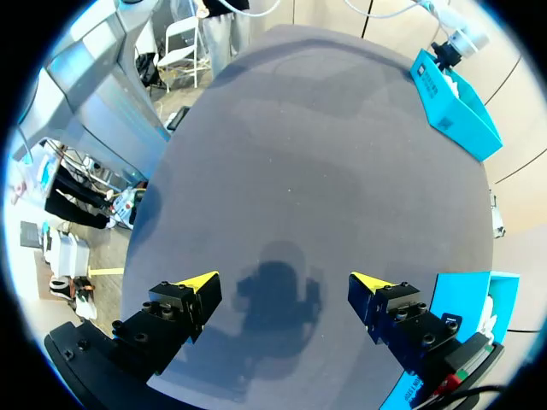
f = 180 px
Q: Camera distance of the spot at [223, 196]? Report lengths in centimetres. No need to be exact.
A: The camera is 30 centimetres from the spot at [223, 196].
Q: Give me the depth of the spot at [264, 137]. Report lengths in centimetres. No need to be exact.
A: About 33 centimetres from the camera.
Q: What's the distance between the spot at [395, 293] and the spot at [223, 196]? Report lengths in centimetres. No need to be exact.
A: roughly 29 centimetres
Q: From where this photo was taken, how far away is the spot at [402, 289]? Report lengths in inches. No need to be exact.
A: I'd say 3 inches.
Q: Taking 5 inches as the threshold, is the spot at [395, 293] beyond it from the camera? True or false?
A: False.
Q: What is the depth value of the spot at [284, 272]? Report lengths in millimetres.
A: The depth is 267 millimetres.
